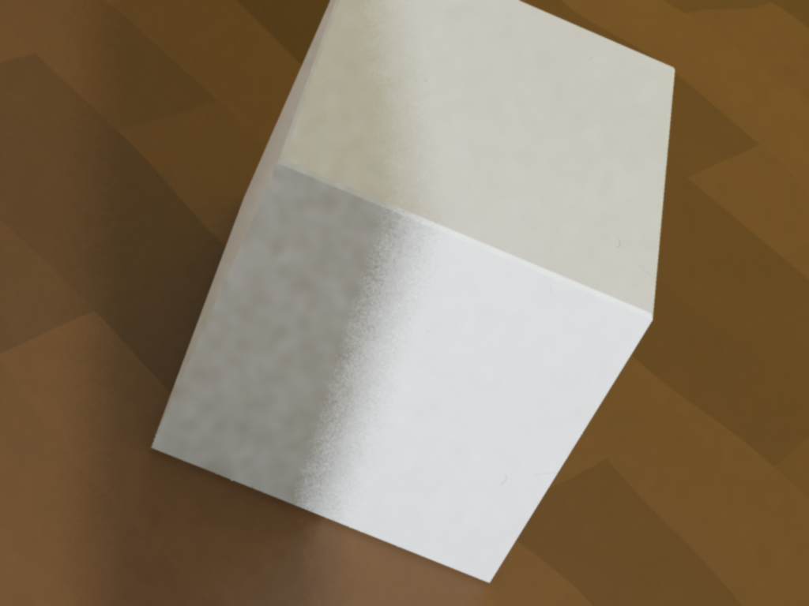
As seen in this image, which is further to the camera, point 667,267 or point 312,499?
point 667,267

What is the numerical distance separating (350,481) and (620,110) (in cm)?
10.7

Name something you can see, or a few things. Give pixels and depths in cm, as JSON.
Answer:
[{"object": "box", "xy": [431, 273], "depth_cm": 44.5}]

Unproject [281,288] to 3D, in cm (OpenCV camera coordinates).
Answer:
(-2.6, -0.3, 45.3)

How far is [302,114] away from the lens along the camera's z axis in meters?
0.449

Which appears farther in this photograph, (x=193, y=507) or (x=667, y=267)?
(x=667, y=267)

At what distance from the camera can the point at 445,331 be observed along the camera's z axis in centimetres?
45.3

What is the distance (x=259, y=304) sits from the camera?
0.456 metres

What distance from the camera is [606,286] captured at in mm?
445

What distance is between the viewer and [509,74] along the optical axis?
0.492 m

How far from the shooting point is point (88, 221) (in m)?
0.537

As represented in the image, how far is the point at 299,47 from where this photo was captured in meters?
0.632

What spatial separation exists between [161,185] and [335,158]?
0.128 metres

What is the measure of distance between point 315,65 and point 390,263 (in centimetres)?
5.0

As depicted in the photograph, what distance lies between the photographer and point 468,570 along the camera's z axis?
493 mm

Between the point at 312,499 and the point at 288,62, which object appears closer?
the point at 312,499

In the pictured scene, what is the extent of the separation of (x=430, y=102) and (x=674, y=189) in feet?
0.651

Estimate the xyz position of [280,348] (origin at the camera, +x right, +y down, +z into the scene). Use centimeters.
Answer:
(-2.7, 1.0, 46.3)
